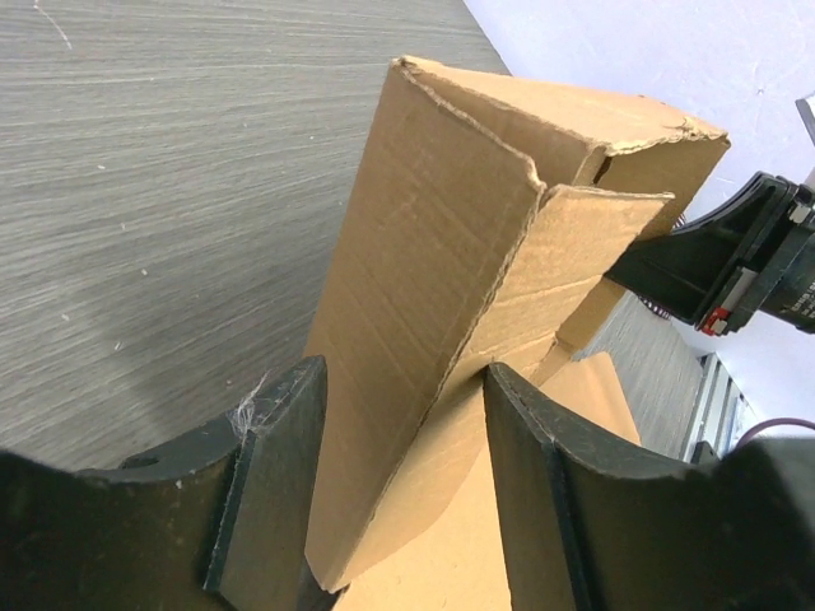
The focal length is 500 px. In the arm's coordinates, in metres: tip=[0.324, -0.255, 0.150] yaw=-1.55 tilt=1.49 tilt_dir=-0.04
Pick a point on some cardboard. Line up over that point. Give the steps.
Cardboard: at (504, 190)
Spot straight below the gripper: (400, 364)
Gap right in the picture ≈ -0.017 m (as if seen from straight overhead; perspective puts the point's pixel right of the landing spot)
Gap up in the picture ≈ 0.013 m
Picture right, in the arm's axes = (cos(yaw), sin(yaw)) = (cos(-1.55), sin(-1.55)) = (0.021, -1.000)
Picture up, in the arm's axes = (-sin(yaw), cos(yaw)) = (1.000, 0.021)
Move = gap right * picture right + gap up * picture up = -0.017 * (0.021, -1.000) + 0.013 * (1.000, 0.021) = (0.013, 0.017) m
Goal = tip + move = (0.324, -0.255) + (0.013, 0.017) = (0.337, -0.238) m
Distance to move = sqrt(0.013^2 + 0.017^2) = 0.021 m
Lined up before moving (within 0.02 m)? 0.021 >= 0.02, so no
